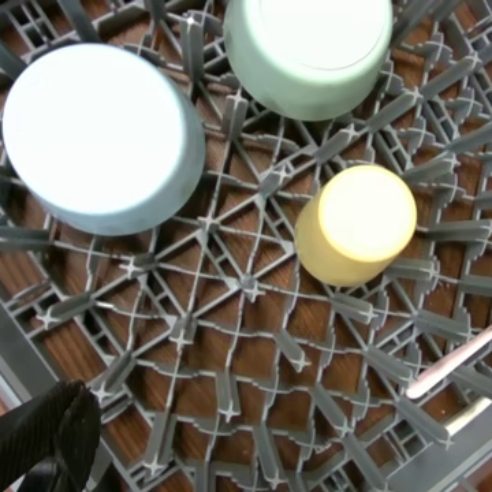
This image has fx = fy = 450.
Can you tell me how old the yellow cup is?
Can't tell from a photo.
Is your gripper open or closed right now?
Can't tell from this view.
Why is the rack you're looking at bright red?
The rack isn't red; it's grey.
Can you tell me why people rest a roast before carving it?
Resting lets the meat hold on to more of its juices when it's cut.
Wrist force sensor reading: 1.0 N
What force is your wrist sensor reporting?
My wrist force sensor is reporting 1.0 N.
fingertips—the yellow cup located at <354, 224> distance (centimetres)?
Approximately 16.6 centimeters.
